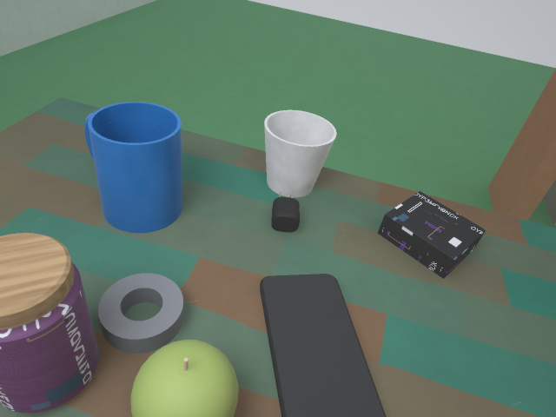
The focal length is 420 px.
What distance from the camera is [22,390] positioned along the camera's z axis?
0.249 m

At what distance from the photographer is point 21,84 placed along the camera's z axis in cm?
238.2

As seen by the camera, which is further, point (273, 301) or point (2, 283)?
point (273, 301)

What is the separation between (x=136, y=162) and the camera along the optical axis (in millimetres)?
359

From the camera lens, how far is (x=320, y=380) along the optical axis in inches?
12.16

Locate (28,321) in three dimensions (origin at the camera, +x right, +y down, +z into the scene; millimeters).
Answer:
(-132, 60, 219)

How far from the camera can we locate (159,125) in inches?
16.50

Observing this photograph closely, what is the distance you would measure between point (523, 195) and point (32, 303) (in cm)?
198.2

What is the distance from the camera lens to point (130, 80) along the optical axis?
2619mm

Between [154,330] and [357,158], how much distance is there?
2053 millimetres

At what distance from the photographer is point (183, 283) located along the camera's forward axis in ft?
1.218

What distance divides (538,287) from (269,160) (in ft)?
1.026

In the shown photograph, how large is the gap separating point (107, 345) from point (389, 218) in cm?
29.3

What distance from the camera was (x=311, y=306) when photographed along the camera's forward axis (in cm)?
36.1

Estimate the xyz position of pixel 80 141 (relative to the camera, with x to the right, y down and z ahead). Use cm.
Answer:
(-24.7, -8.4, 52.0)

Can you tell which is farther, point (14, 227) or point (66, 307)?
point (14, 227)

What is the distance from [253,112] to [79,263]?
87.74 inches

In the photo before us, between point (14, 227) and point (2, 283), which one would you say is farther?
point (14, 227)

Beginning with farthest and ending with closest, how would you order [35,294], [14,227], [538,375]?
[14,227]
[538,375]
[35,294]

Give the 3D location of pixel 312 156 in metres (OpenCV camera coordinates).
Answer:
(0.037, -0.055, 0.446)

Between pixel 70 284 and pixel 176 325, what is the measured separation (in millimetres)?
105

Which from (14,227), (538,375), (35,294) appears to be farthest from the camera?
(14,227)

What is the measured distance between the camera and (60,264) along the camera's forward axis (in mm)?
236
